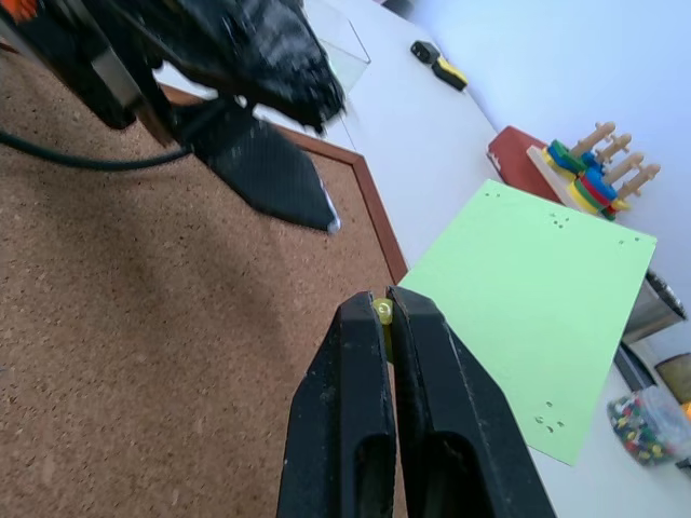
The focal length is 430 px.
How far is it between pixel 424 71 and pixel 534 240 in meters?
0.643

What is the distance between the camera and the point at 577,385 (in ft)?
0.354

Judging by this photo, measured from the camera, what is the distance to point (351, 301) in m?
0.093

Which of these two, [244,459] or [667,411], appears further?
[667,411]

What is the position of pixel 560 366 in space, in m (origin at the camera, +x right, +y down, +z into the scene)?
(0.058, 0.028, 0.112)

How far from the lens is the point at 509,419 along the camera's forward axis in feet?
0.207

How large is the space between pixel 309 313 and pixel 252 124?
10.6 cm

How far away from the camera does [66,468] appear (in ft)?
0.447

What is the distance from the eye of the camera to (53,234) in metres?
0.180

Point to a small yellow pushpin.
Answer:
(382, 312)

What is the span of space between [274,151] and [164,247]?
0.249 feet

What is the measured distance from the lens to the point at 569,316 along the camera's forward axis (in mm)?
126

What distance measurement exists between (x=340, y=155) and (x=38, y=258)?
9.61 inches

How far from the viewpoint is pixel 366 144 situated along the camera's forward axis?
43.3 cm

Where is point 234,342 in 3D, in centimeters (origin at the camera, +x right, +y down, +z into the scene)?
(-5.0, 3.8, 19.9)

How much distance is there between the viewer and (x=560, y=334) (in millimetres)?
120

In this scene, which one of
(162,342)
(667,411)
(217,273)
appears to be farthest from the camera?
(667,411)

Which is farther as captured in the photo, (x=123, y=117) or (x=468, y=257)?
(x=123, y=117)
